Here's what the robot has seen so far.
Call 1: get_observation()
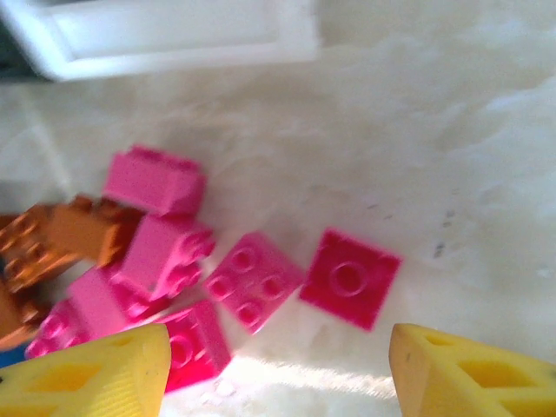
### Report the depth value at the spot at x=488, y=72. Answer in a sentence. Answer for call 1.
The camera is separated from the spot at x=488, y=72 by 0.139 m.

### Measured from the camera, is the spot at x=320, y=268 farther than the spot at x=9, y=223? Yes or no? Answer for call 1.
No.

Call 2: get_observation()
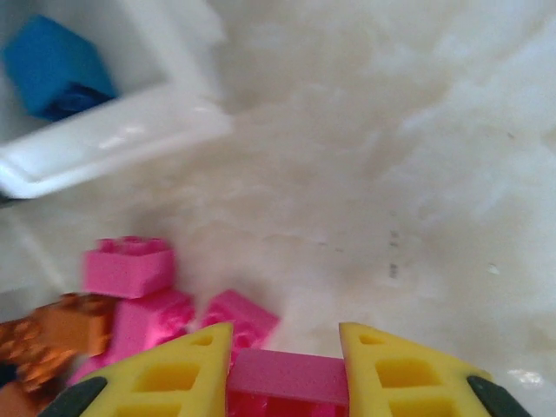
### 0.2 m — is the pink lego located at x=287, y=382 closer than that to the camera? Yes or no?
Yes.

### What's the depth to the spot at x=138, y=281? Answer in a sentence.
The range from the camera to the spot at x=138, y=281 is 0.155 m.

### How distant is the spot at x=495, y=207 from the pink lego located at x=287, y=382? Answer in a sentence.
The actual distance between the pink lego located at x=287, y=382 and the spot at x=495, y=207 is close to 0.115 m.

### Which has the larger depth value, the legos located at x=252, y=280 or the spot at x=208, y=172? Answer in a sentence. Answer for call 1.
Of the legos located at x=252, y=280 and the spot at x=208, y=172, the more remote from the camera is the spot at x=208, y=172.

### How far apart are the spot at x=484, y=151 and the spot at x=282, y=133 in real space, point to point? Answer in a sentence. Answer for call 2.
The real-world distance between the spot at x=484, y=151 and the spot at x=282, y=133 is approximately 0.088 m.

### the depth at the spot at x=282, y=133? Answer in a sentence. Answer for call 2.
The spot at x=282, y=133 sits 0.165 m from the camera.

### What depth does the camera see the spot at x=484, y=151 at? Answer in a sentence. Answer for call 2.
From the lens, the spot at x=484, y=151 is about 0.141 m away.

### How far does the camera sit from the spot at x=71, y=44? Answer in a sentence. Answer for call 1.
The distance between the lens and the spot at x=71, y=44 is 0.139 m.

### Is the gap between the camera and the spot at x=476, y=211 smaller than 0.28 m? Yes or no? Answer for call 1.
Yes.

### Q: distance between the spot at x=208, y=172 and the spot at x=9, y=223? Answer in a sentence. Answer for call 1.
The direct distance between the spot at x=208, y=172 and the spot at x=9, y=223 works out to 0.120 m.

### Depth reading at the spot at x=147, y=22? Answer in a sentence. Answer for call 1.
Measured from the camera, the spot at x=147, y=22 is 0.129 m away.

